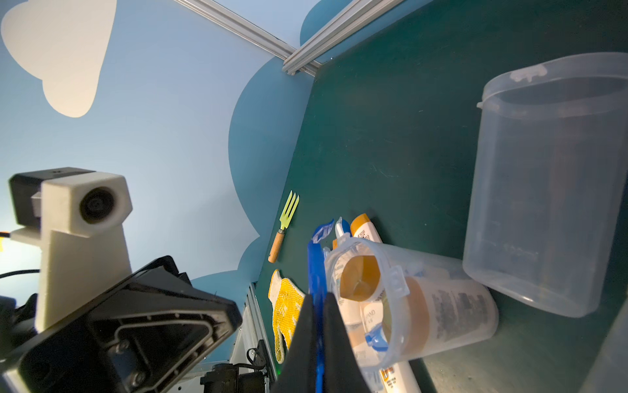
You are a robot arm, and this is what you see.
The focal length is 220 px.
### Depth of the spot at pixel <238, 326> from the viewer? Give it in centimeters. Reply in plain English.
The camera is separated from the spot at pixel <238, 326> by 12.9 cm.

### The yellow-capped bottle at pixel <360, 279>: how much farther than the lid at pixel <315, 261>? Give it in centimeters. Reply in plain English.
In this image, the yellow-capped bottle at pixel <360, 279> is behind the lid at pixel <315, 261> by roughly 5.8 cm.

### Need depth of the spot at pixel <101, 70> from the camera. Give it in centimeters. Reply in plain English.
The camera is separated from the spot at pixel <101, 70> by 51.0 cm.

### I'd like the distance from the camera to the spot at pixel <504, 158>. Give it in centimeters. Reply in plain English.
Looking through the camera, the spot at pixel <504, 158> is about 15.2 cm away.

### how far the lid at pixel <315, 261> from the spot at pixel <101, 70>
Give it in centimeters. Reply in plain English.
The lid at pixel <315, 261> and the spot at pixel <101, 70> sit about 69.9 cm from each other.

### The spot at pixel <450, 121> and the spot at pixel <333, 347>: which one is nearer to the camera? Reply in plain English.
Looking at the spot at pixel <450, 121> and the spot at pixel <333, 347>, what sits nearer the lens is the spot at pixel <333, 347>.

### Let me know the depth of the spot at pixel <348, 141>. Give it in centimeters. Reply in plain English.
The depth of the spot at pixel <348, 141> is 44.7 cm.

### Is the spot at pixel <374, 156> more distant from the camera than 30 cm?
Yes

